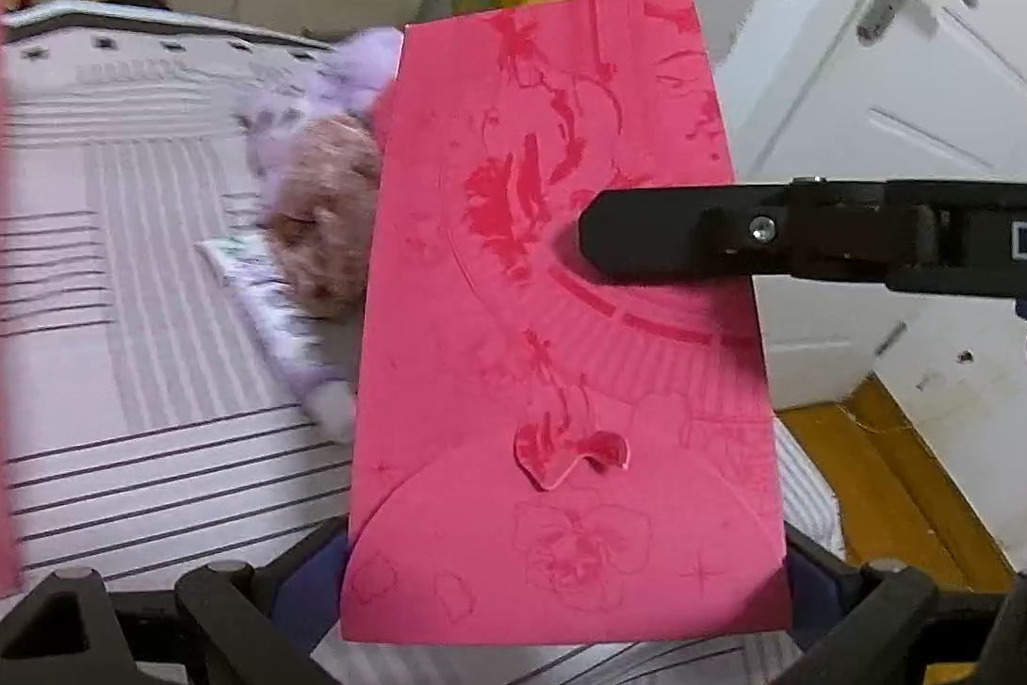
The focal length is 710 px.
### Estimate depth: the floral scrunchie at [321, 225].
~28.8 cm

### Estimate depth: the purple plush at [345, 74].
~33.3 cm

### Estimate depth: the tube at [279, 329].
~28.2 cm

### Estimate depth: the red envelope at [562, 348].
~13.7 cm

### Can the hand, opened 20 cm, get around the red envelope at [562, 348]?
yes

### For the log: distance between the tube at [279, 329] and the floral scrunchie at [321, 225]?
~4.8 cm

